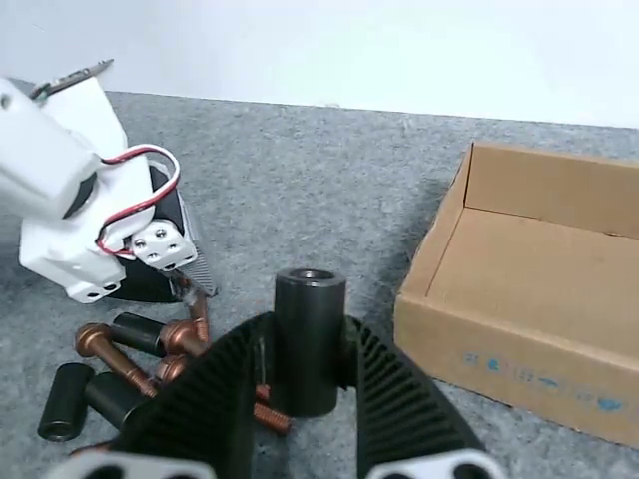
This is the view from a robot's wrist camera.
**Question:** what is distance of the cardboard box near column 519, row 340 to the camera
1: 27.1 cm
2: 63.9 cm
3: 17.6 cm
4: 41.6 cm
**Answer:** 3

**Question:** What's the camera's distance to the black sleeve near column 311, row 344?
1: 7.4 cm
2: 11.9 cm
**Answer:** 2

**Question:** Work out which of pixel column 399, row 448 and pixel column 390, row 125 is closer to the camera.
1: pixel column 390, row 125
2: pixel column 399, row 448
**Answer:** 2

